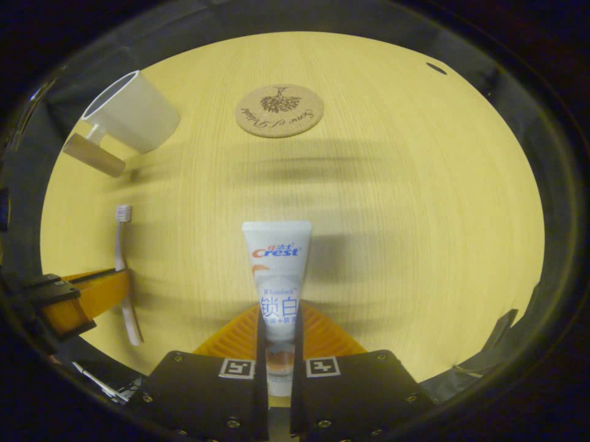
**depth of the surface at x=156, y=106**
13.1 centimeters

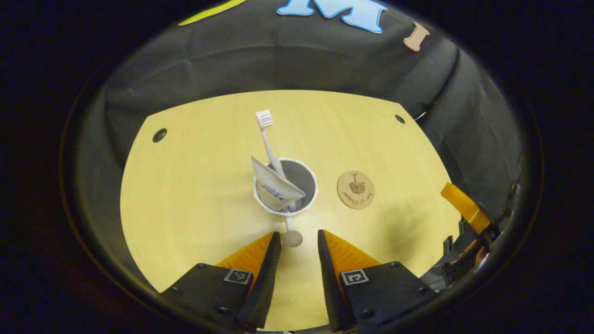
**depth of the surface at x=186, y=215**
22.3 centimeters

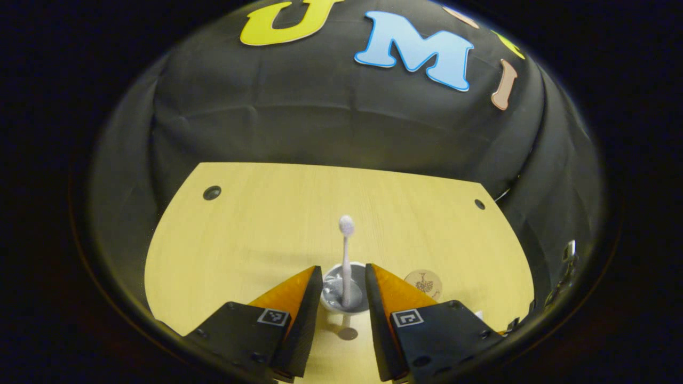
**depth of the surface at x=434, y=209**
44.9 centimeters

